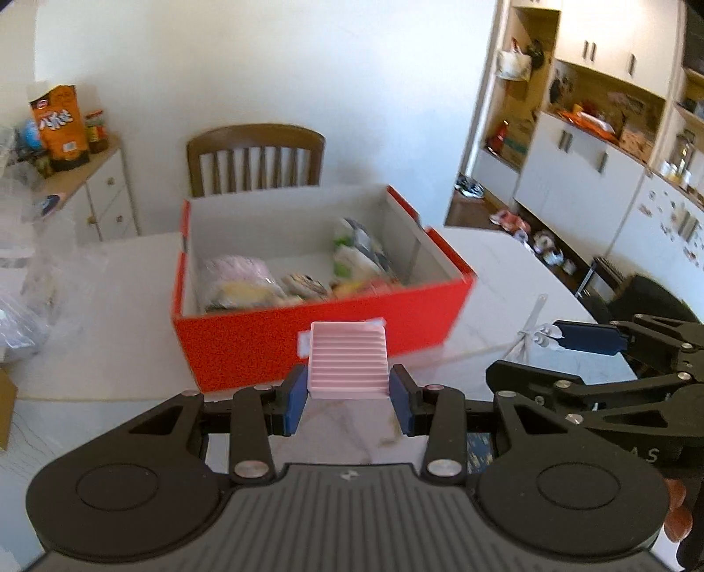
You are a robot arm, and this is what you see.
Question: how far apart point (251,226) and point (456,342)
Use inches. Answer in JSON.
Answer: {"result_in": 11.9}

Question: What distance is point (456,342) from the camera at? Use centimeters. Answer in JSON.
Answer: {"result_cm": 38.8}

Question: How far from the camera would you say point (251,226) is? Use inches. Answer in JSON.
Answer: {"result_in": 16.4}

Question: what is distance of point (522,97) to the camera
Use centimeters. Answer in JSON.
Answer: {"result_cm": 229.0}

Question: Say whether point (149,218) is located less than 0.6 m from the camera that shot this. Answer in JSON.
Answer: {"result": false}

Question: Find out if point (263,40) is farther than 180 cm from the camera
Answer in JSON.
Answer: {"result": false}

